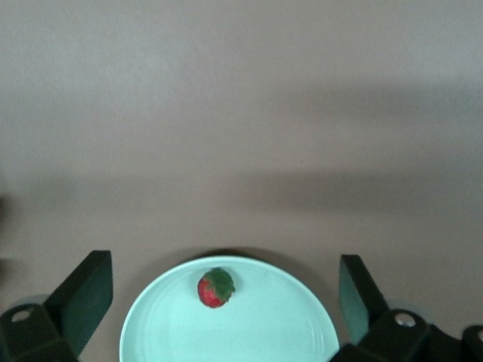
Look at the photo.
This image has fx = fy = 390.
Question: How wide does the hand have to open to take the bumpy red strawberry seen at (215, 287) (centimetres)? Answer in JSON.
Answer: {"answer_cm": 3.2}

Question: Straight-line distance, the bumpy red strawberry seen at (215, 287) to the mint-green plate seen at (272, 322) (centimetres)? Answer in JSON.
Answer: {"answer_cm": 7.5}

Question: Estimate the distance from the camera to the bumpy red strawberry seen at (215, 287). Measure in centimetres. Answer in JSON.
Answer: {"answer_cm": 33.2}

